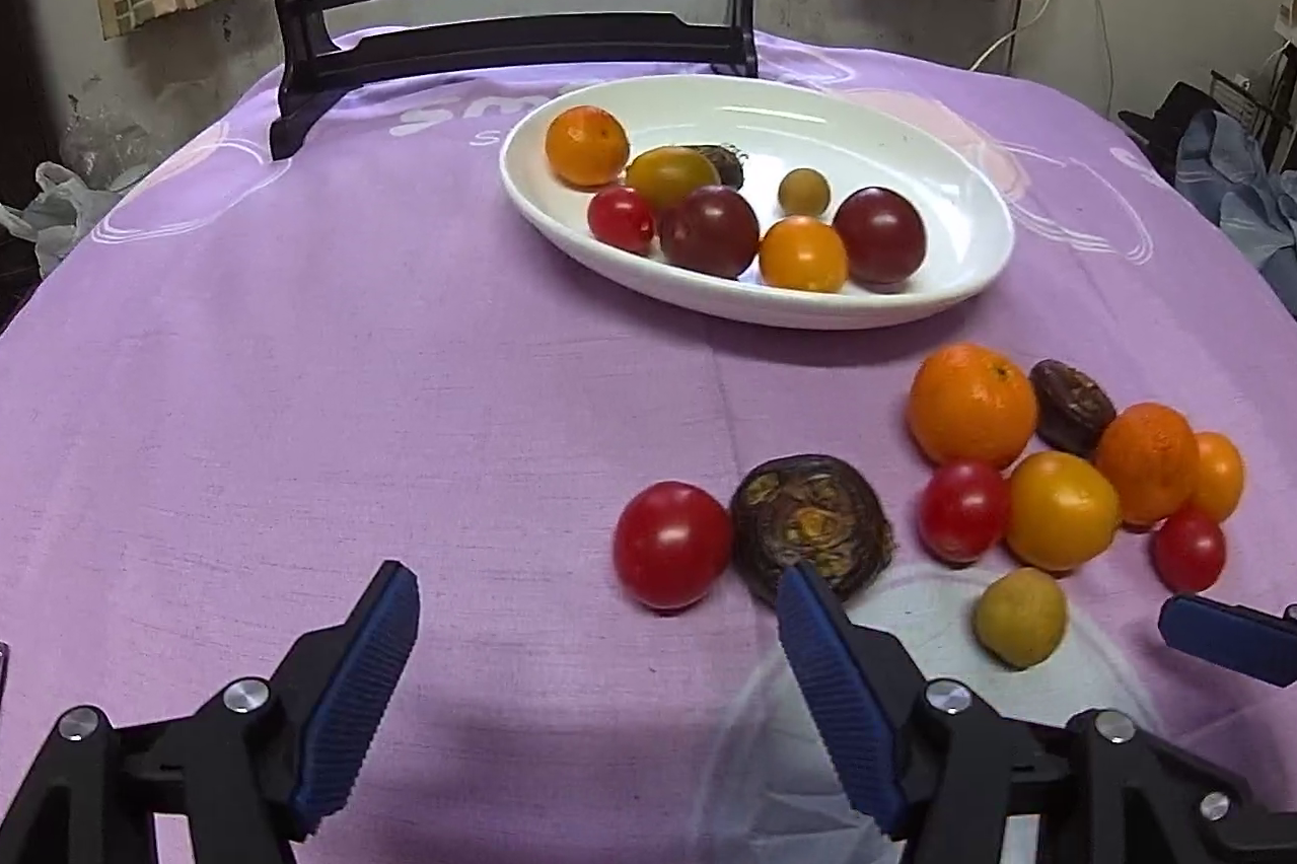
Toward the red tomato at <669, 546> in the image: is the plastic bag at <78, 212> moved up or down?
Down.

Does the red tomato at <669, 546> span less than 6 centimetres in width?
Yes.

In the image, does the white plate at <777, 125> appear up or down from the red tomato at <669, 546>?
Up.

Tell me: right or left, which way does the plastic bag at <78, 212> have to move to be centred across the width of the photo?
Right.

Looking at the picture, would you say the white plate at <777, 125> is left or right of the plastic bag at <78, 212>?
Right.

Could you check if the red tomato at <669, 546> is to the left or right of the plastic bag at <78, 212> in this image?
Right.

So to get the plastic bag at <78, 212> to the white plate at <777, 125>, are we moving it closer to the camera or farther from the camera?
Closer.

